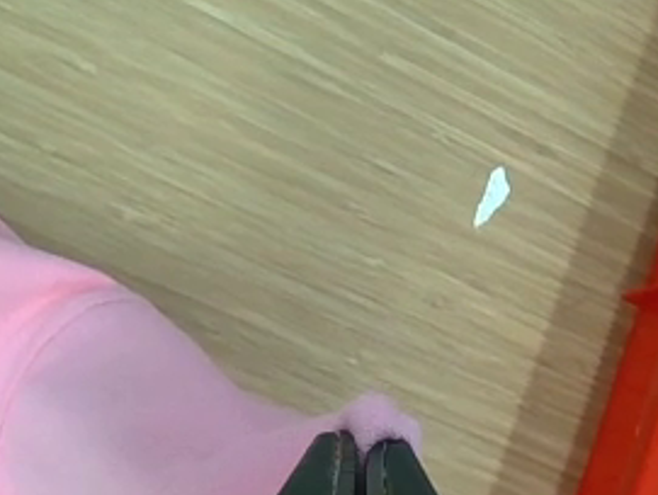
| greater camera distance (point 581,404, point 47,365) | point 581,404 |
| estimated depth of point 579,175 (mm) | 420 |
| camera range to point 292,338 (mm) | 374 |
| estimated depth of point 193,413 (mm) | 255 |
| lens-to-point 98,401 distance (mm) | 261 |
| viewer distance to point 1,282 (mm) | 285 |
